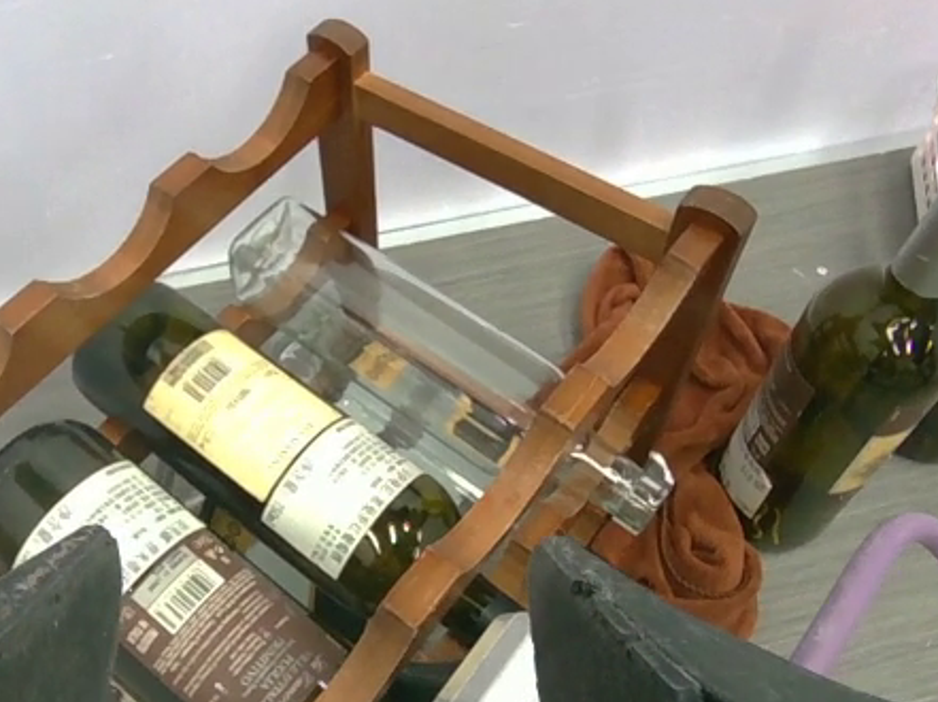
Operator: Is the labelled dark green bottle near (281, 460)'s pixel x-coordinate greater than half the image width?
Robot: no
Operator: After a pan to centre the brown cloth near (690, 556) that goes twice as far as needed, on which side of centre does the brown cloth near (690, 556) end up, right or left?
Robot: left
